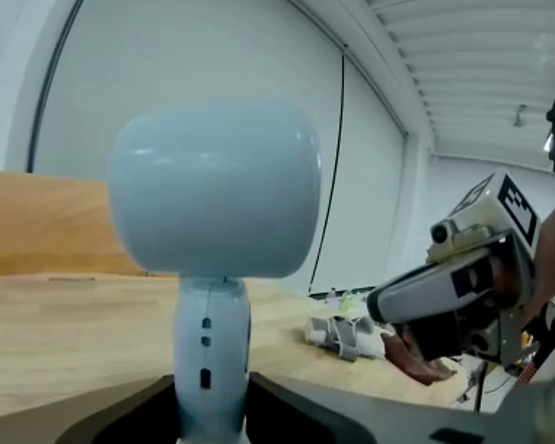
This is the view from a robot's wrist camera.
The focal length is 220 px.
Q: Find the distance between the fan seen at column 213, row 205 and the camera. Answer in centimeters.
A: Approximately 6.0 centimeters
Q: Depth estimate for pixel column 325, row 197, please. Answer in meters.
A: Approximately 1.703 meters
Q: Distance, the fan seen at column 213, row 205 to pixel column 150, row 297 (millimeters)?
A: Approximately 483 millimeters
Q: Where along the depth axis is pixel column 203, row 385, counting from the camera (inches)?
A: Approximately 2.4 inches
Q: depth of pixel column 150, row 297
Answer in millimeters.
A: Approximately 422 millimeters
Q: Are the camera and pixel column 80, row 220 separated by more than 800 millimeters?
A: No
